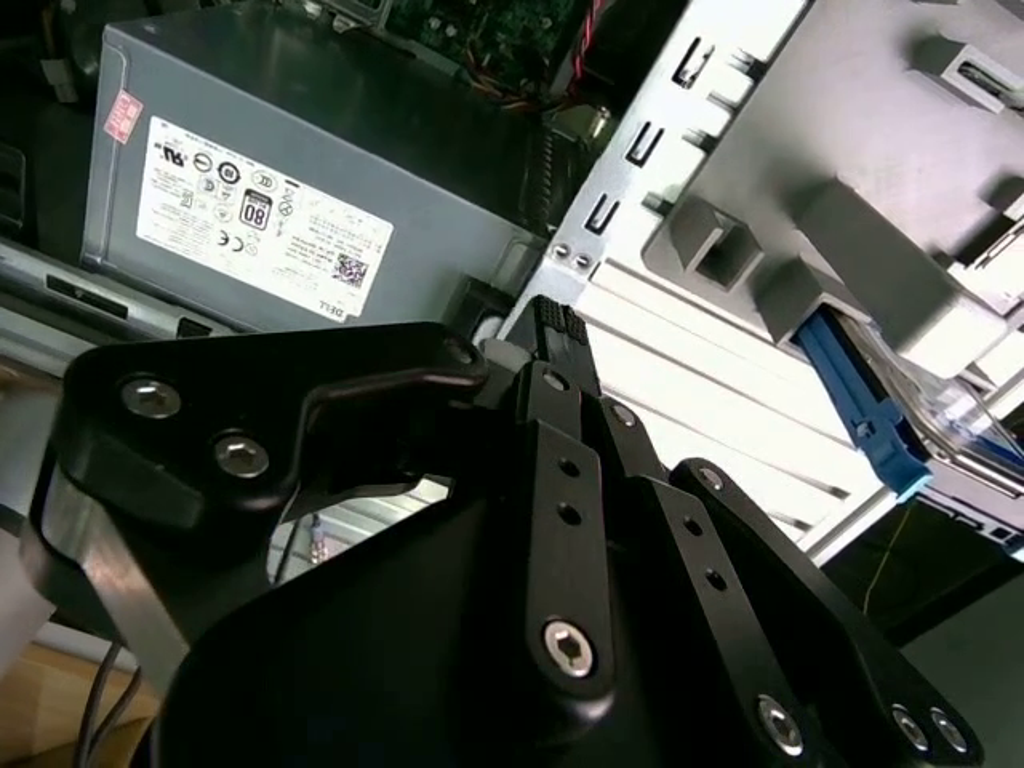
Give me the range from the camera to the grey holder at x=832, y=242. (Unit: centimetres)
30.9 centimetres
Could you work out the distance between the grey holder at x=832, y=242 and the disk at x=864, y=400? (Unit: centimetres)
8.2 centimetres
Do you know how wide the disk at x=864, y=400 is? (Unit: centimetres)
2.1 centimetres
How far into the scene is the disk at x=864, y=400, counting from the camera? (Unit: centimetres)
28.0 centimetres
